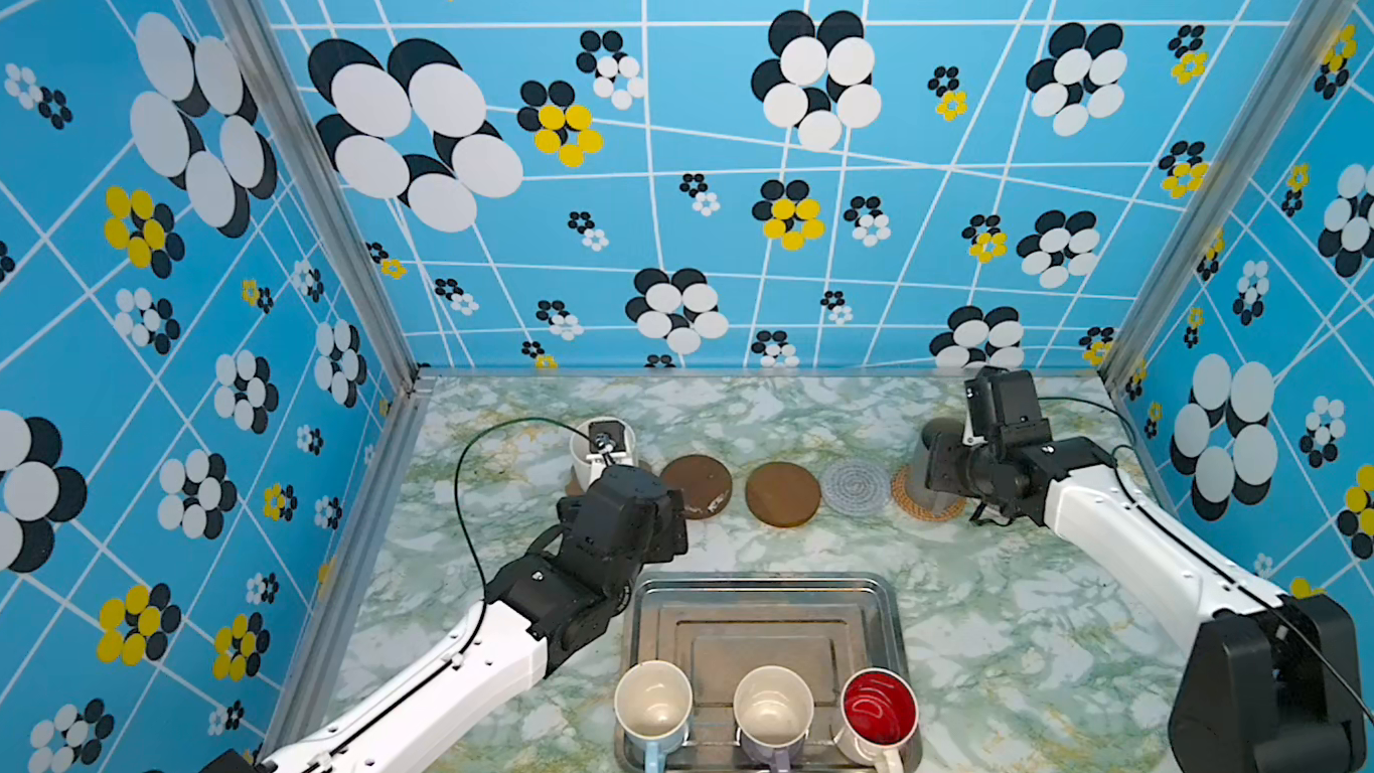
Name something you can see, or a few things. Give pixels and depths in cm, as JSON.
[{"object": "red interior white mug", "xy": [880, 708], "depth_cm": 85.9}, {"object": "white speckled mug", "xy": [595, 445], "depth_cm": 67.3}, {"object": "white mug blue handle", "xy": [653, 703], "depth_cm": 86.9}, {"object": "white mug purple handle", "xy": [773, 708], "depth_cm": 87.0}, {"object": "grey silicone round coaster", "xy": [854, 487], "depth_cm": 107.5}]
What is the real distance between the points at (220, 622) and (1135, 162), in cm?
126.5
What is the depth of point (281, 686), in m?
0.94
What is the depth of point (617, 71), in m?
0.90
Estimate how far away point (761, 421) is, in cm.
116.8
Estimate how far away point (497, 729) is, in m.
0.87
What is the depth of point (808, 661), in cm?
92.5
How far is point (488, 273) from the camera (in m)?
1.12
